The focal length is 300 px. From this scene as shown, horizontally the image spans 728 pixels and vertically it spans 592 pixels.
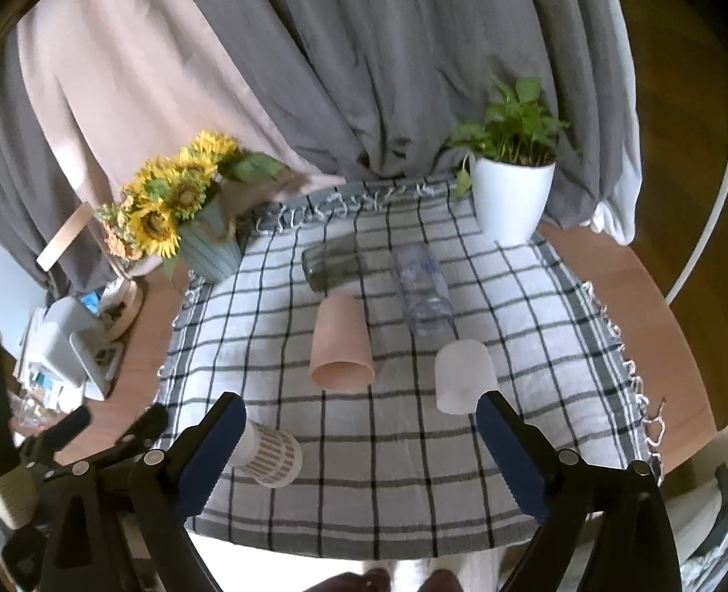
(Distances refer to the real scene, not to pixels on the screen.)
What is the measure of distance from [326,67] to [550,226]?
0.49 m

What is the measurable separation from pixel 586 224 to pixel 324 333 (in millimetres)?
540

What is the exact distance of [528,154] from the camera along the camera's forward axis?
0.37 m

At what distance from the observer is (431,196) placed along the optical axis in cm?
58.0

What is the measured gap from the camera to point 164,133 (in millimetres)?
436

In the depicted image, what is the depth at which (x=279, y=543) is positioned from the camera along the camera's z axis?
0.783 feet

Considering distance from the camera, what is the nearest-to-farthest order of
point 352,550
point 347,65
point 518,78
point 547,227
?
1. point 352,550
2. point 518,78
3. point 347,65
4. point 547,227

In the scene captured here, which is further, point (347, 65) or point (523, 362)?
point (347, 65)

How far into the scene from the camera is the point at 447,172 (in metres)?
0.57

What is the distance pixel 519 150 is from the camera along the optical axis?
14.89 inches

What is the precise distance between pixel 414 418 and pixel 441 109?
1.645 feet

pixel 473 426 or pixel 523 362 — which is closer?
pixel 473 426

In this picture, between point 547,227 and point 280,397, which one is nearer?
point 280,397

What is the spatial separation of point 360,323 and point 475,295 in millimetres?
177

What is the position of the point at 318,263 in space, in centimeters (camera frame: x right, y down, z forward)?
(-7.1, -5.2, 46.3)

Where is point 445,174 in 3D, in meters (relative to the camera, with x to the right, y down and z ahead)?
(0.168, -0.252, 0.569)

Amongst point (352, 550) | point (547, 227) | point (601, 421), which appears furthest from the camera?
point (547, 227)

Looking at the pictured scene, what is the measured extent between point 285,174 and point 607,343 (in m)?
0.67

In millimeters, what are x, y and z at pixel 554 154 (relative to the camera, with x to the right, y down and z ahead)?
(285, -215, 344)

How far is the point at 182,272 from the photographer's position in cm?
62.4

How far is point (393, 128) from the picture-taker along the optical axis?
47.9cm

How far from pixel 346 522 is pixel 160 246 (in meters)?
0.46

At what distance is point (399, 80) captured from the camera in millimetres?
380
